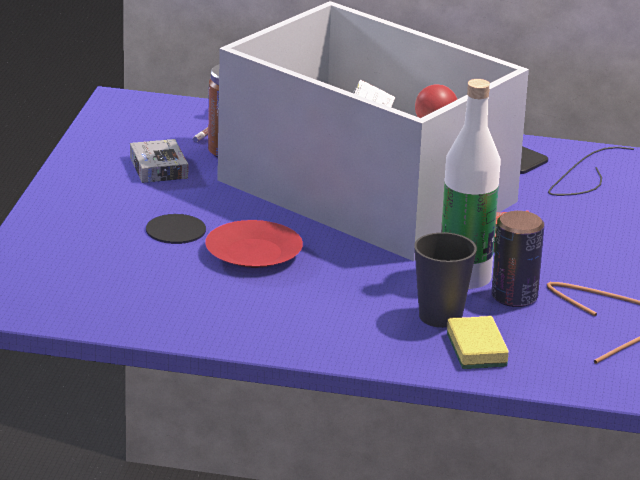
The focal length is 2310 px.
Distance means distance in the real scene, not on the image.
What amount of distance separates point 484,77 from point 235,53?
0.375 meters

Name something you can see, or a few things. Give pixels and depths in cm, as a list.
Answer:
- coaster [175, 228]: 339.7 cm
- plate [254, 243]: 336.4 cm

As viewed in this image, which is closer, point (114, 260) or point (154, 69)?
point (114, 260)

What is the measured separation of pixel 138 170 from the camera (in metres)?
3.549

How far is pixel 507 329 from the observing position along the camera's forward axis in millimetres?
3176

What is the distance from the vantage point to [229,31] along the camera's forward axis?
13.046ft

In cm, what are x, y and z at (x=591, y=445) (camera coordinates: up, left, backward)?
(-37.5, -49.5, -421.5)

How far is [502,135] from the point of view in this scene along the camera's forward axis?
11.224 feet

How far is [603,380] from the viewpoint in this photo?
120.68 inches

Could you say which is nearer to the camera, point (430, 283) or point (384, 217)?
point (430, 283)

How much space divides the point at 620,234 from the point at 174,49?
37.83 inches

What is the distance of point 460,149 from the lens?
125.68 inches

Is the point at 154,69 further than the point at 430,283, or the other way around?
the point at 154,69

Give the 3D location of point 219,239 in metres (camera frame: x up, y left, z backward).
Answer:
(0.001, 0.146, -3.354)

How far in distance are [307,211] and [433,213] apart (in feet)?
0.693

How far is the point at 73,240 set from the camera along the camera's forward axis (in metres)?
3.361

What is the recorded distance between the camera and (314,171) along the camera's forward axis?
3408mm

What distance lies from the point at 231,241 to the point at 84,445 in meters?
1.225
